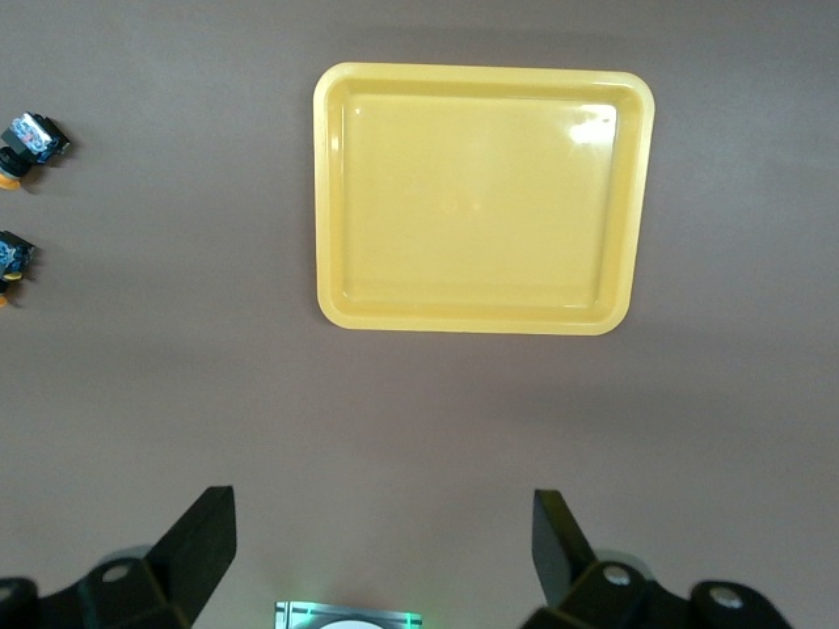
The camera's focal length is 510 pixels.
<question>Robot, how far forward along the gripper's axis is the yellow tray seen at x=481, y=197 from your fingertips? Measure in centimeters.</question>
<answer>39.2 centimeters</answer>
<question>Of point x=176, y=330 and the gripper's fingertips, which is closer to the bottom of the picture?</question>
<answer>The gripper's fingertips</answer>
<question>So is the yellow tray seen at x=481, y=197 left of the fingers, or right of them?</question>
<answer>Right</answer>
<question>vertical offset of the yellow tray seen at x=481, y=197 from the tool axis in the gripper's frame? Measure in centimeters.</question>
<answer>14.2 centimeters up</answer>
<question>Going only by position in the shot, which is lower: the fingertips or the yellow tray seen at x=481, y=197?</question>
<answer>The fingertips</answer>
